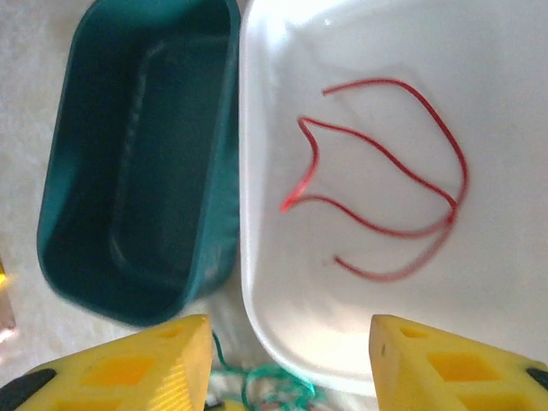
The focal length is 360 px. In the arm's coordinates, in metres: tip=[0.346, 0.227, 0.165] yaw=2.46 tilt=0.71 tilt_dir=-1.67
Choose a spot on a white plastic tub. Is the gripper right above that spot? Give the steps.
White plastic tub: at (523, 114)
Spot straight below the gripper: (389, 279)
Offset right in the picture: about 0.080 m
Offset up in the picture: about 0.096 m
Picture right, in the arm's axes = (cos(yaw), sin(yaw)) = (cos(2.46), sin(2.46)) = (-0.777, 0.630)
Picture up, in the arm's axes = (-sin(yaw), cos(yaw)) = (-0.630, -0.777)
Move = offset right * picture right + offset up * picture up = 0.080 * (-0.777, 0.630) + 0.096 * (-0.630, -0.777) = (-0.123, -0.024) m
Target = tip + move = (0.346, 0.227) + (-0.123, -0.024) = (0.223, 0.203) m
Length of the move = sqrt((-0.123)^2 + (-0.024)^2) = 0.125 m
Lined up (within 0.02 m)? 0.125 >= 0.02, so no
